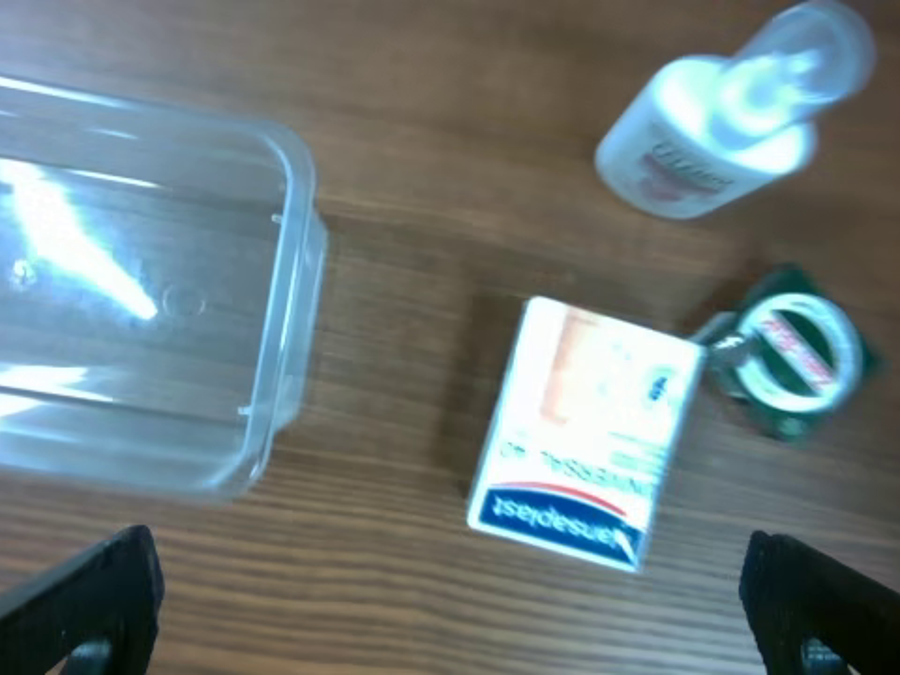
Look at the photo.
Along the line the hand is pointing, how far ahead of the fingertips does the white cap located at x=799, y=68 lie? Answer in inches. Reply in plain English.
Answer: In the gripper's forward direction, the gap from the tips to the white cap located at x=799, y=68 measures 5.1 inches.
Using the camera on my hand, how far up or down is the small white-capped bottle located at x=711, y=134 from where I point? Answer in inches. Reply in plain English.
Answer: Aligning the fingers with the small white-capped bottle located at x=711, y=134, as seen in the wrist camera, takes a vertical move of 1.8 inches up.
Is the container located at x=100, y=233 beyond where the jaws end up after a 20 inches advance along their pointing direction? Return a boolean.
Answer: False
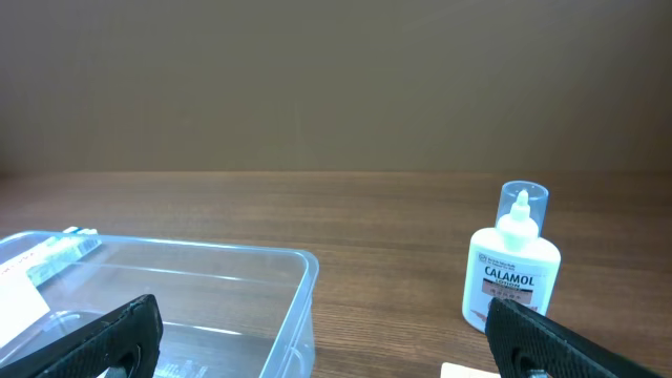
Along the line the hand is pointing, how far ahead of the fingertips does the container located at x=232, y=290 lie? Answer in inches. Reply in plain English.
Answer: In the gripper's forward direction, the gap from the tips to the container located at x=232, y=290 measures 6.5 inches.
